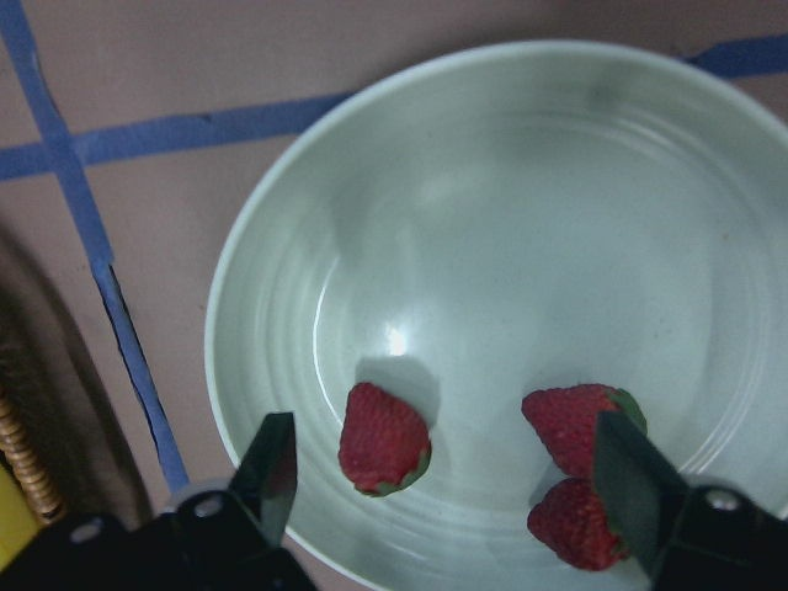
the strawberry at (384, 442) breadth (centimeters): 3.2
